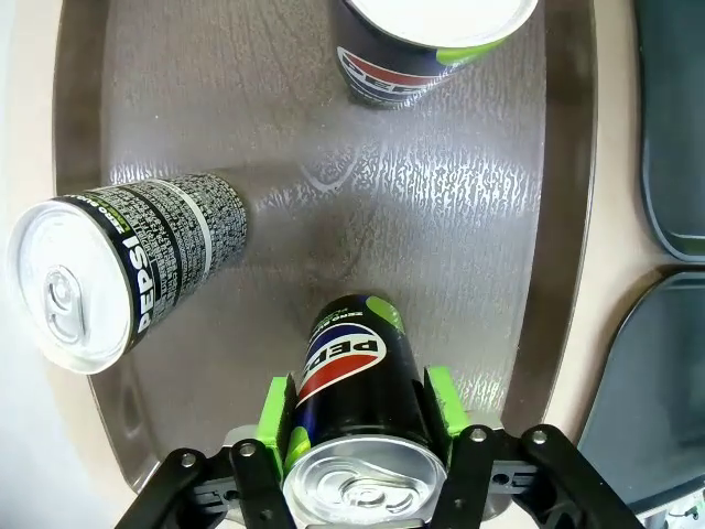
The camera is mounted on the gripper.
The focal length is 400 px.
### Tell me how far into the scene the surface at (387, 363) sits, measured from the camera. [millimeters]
147 millimeters

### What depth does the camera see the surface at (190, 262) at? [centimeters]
13.0 centimeters

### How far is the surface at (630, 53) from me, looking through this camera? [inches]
6.8 inches

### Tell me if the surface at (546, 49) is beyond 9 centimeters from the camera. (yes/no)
Yes

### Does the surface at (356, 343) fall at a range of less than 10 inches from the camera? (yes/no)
Yes

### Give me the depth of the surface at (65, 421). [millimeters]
263 millimeters

